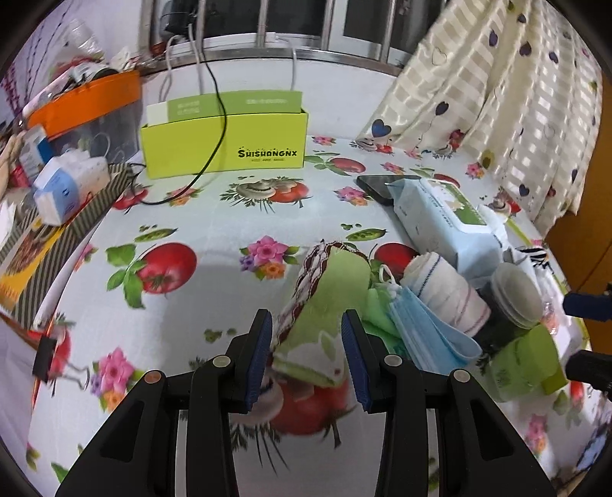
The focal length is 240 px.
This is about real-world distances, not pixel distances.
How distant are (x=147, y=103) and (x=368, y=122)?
0.54 metres

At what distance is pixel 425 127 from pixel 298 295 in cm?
55.0

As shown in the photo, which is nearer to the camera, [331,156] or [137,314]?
[137,314]

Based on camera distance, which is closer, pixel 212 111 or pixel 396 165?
pixel 212 111

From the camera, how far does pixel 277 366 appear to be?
0.13 meters

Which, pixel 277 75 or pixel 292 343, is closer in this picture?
pixel 292 343

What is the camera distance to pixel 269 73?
1.281 ft

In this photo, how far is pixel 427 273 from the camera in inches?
6.29

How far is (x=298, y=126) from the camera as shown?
0.32 metres

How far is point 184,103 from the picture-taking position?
257mm

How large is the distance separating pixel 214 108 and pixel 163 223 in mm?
182

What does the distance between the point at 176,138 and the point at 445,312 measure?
1.306 ft

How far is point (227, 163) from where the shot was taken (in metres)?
0.34

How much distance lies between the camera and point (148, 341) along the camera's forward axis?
14.8 centimetres

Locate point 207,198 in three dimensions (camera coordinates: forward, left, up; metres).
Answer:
(0.287, 0.129, 0.077)

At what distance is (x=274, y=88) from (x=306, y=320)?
0.49 meters

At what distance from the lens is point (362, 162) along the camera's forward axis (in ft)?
1.43

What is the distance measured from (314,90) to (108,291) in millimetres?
526

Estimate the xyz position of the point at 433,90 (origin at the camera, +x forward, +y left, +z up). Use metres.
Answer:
(0.383, -0.300, 0.386)

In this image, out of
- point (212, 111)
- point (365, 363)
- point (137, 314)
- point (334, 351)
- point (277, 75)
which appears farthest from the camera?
point (277, 75)

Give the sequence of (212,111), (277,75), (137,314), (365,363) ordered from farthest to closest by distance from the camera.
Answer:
(277,75) > (212,111) > (137,314) > (365,363)

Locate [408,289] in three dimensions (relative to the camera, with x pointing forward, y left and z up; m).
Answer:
(0.164, -0.079, -0.024)

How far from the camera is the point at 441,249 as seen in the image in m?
0.20
